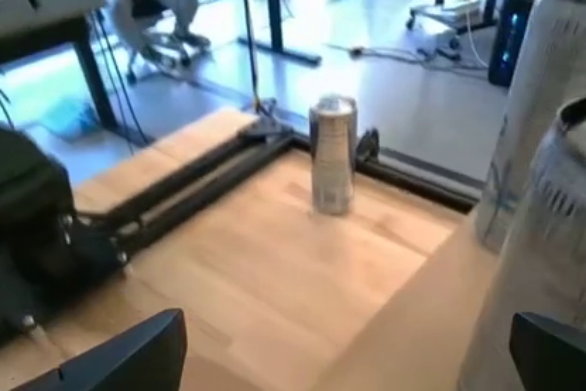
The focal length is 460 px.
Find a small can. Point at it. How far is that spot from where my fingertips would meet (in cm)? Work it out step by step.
Where the fingertips would meet: pixel (361, 327), depth: about 10.9 cm
Small can: pixel (333, 110), depth: about 49.5 cm
Ahead = object depth - fingertip depth = 49.5 - 10.9 = 38.6 cm
Right of the fingertips: about 0.8 cm
Down from the fingertips: about -16.9 cm
Total distance = sqrt(ahead^2 + right^2 + down^2) = sqrt(38.6^2 + 0.8^2 + (-16.9)^2) = 42.1 cm
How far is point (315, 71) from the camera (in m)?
3.01
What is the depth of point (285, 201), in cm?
59.8
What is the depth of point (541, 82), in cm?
23.0
